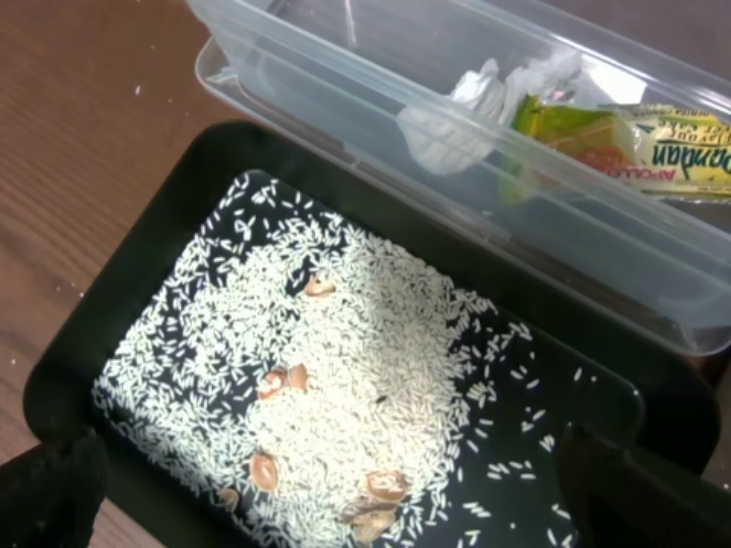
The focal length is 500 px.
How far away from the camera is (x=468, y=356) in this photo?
256 mm

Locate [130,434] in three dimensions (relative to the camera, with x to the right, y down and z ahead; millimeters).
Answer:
(-127, 87, 257)

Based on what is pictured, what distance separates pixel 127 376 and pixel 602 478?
253mm

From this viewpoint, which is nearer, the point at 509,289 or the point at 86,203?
the point at 509,289

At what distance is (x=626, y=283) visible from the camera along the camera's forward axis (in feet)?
0.780

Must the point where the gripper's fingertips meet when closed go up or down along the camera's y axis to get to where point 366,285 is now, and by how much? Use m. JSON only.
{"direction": "up", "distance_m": 0.028}

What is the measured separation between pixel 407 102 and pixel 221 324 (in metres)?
0.152

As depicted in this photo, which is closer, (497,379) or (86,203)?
(497,379)

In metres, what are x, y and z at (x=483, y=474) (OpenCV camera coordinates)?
(0.057, 0.097, 0.243)

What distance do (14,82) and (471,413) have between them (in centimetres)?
36.2

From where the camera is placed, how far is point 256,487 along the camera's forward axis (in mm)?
246

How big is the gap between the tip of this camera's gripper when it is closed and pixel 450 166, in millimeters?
167

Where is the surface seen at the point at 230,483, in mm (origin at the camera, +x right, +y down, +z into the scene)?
(-69, 107, 248)

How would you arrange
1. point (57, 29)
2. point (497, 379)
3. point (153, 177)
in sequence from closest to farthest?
point (497, 379)
point (153, 177)
point (57, 29)

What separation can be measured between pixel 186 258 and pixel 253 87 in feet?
0.350

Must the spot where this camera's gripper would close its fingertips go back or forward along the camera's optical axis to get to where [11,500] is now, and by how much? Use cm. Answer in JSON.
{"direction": "back", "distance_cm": 2.9}

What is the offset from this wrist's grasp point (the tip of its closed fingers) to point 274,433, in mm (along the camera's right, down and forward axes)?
(-38, 48, 157)

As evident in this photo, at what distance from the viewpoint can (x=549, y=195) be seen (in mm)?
202

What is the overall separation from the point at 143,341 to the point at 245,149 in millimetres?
122

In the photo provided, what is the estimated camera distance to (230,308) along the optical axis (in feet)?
0.884

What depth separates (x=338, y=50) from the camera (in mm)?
198

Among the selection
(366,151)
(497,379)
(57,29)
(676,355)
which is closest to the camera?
(676,355)

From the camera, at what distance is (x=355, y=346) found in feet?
0.853

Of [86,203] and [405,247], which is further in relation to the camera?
[86,203]

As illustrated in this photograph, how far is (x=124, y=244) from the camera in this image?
242 mm

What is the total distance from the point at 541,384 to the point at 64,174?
1.002ft

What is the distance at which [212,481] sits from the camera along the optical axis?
0.816 ft
